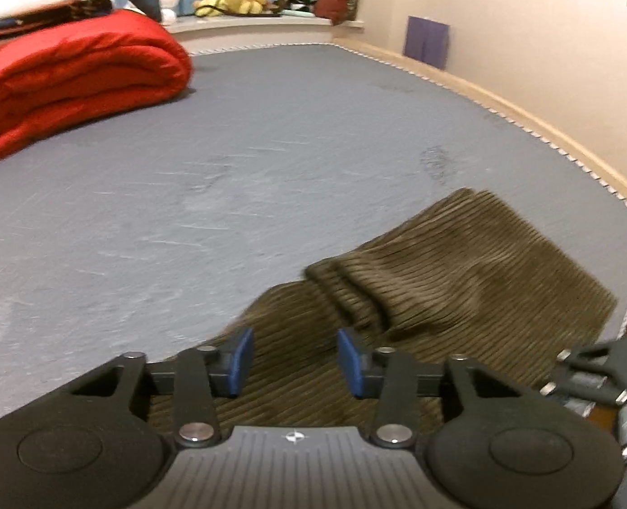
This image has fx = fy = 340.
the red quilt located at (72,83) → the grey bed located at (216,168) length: 18in
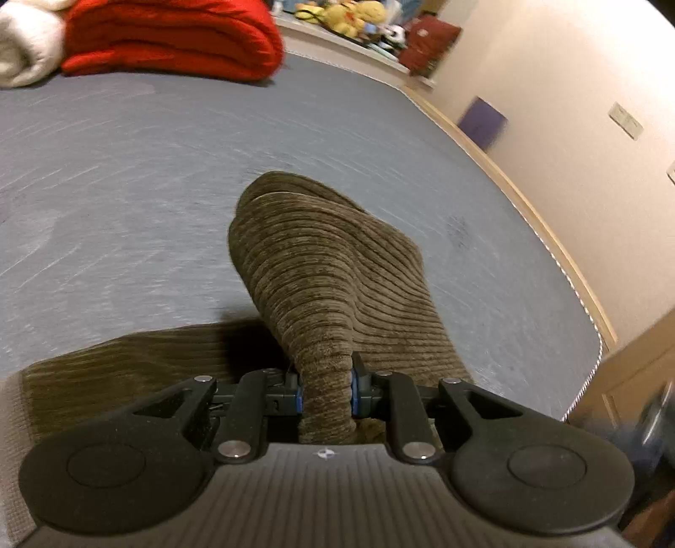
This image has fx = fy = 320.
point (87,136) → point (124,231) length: 10in
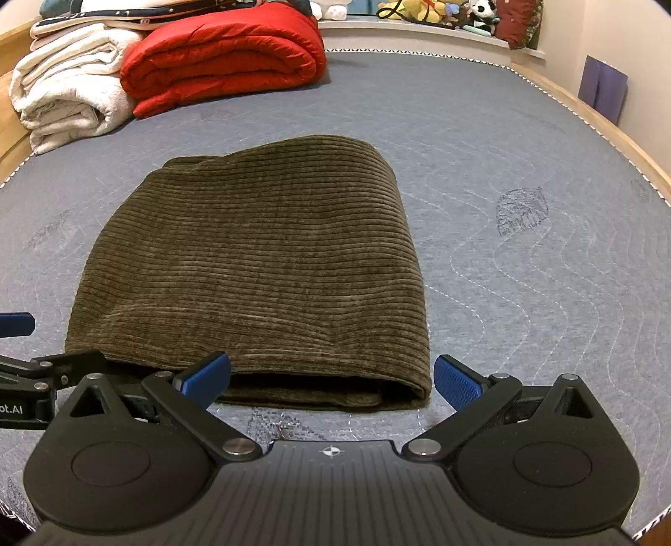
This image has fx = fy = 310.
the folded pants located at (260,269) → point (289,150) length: 5in
